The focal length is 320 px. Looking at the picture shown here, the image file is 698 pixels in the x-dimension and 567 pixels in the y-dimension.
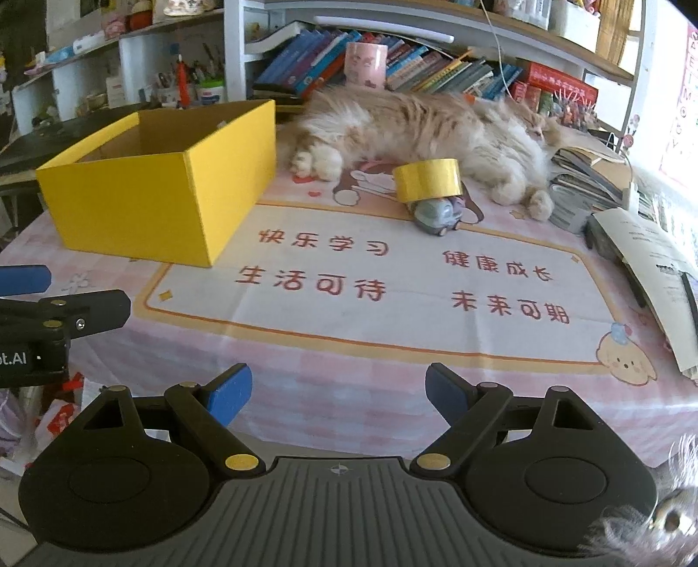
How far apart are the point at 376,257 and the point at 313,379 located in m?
0.147

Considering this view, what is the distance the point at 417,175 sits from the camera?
1.103 ft

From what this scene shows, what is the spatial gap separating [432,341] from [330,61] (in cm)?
68.0

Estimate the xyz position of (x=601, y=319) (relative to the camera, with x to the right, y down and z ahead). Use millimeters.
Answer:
(292, 32, 273)

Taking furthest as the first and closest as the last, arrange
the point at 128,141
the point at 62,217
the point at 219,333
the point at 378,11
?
the point at 378,11, the point at 128,141, the point at 62,217, the point at 219,333

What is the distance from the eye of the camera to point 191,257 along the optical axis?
289 mm

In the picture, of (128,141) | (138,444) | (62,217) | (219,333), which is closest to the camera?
(138,444)

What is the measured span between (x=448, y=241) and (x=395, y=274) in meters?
0.092

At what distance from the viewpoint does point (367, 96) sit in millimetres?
476

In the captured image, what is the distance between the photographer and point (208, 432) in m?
0.066

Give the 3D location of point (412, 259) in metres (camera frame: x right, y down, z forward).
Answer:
(0.074, -0.031, 0.321)

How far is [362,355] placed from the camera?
0.776 feet

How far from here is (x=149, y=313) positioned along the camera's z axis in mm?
250

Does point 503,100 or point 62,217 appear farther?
point 503,100

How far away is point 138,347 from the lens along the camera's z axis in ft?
0.820

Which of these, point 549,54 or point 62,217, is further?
point 549,54

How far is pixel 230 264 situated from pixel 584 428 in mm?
300

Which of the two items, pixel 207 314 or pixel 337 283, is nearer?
pixel 207 314

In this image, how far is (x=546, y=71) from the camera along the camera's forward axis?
52.6 centimetres

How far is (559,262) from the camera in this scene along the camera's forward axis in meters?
0.342

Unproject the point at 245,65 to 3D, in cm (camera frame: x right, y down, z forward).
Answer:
(-21.0, -51.4, 59.5)

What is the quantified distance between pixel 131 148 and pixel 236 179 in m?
0.250

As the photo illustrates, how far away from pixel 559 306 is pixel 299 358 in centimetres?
26.8
